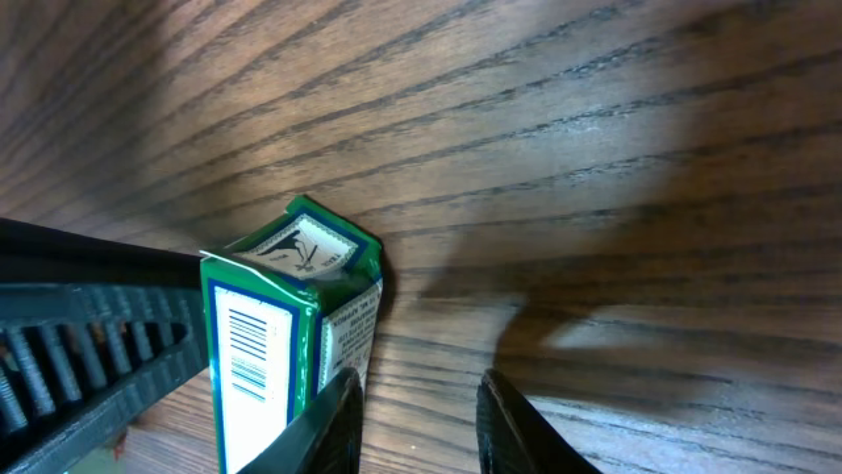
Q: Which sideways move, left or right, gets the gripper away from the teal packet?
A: right
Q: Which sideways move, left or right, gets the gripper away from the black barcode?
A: right
